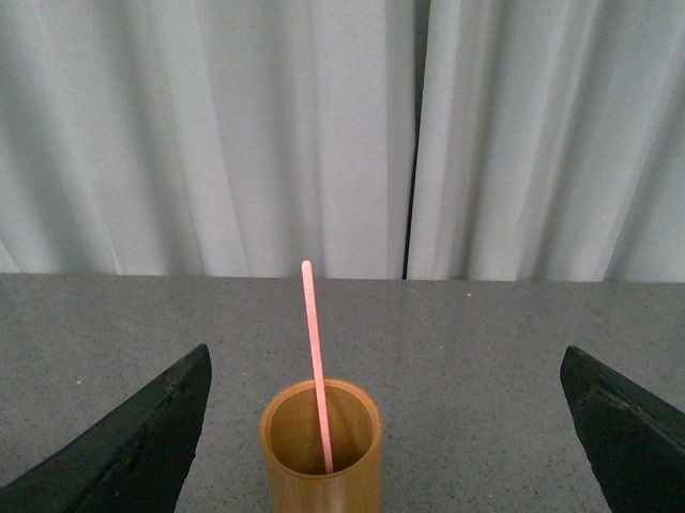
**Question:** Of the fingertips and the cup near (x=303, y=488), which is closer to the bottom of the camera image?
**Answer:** the cup near (x=303, y=488)

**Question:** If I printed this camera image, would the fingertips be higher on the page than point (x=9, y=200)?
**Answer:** no

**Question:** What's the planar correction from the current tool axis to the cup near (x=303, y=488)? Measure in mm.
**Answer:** left: 31 millimetres, down: 172 millimetres

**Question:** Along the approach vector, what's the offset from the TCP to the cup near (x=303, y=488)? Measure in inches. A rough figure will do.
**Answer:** 3 inches

